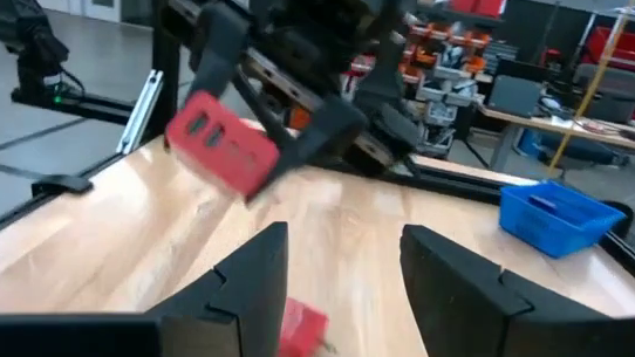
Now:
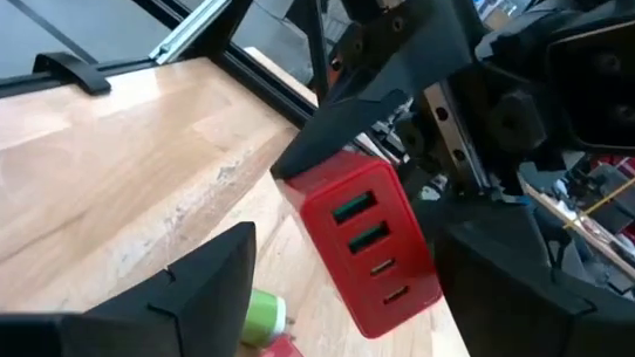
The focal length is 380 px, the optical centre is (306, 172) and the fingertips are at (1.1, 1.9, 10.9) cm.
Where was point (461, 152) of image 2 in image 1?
[294, 91]
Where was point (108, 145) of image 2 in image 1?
[103, 222]
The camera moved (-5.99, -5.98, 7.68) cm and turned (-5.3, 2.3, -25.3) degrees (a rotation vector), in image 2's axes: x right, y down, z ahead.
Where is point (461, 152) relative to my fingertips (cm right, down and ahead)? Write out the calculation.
In image 1: (294, 91)
Lens distortion: small
With the camera's turn undone = (294, 91) rotated by (5.3, -2.3, 25.3) degrees = (323, 54)
Parallax in x = 323 - 461 = -138 px
Pixels from centre = 323 - 306 = 17 px
Depth = (focal length · move right - pixels from centre · move ahead) / parallax = (380 · (-5.99) - 17 · 7.68) / (-138) = (-2276.2 - 130.56) / (-138) = -2406.76 / (-138) = 17.4 cm
Right of the camera = (x - centre x) · depth / focal length = (461 - 306) · 17.4 / 380 = 7.1 cm
Down from the camera = (y - centre y) · depth / focal length = (152 - 172) · 17.4 / 380 = -0.9 cm
Offset = (right, down, depth) - fingertips = (7.1, -0.9, 17.4) - (1.1, 1.9, 10.9) = (6.0, -2.8, 6.5) cm
Is that point where the fingertips would close? no
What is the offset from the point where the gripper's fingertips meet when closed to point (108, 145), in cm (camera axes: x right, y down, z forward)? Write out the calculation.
In image 1: (103, 222)
Lens distortion: small
With the camera's turn undone = (103, 222) rotated by (5.3, -2.3, 25.3) degrees = (88, 91)
Parallax in y = 91 - 145 = -54 px
Pixels from centre = 91 - 172 = -81 px
Depth = (focal length · move down - pixels from centre · move ahead) / parallax = (380 · (-5.98) - (-81) · 7.68) / (-54) = (-2272.4 - (-622.08)) / (-54) = -1650.32 / (-54) = 30.6 cm
Right of the camera = (x - centre x) · depth / focal length = (108 - 306) · 30.6 / 380 = -15.9 cm
Down from the camera = (y - centre y) · depth / focal length = (145 - 172) · 30.6 / 380 = -2.2 cm
Offset = (right, down, depth) - fingertips = (-15.9, -2.2, 30.6) - (1.1, 1.9, 10.9) = (-17.0, -4.1, 19.7) cm
Is that point where the fingertips would close? no
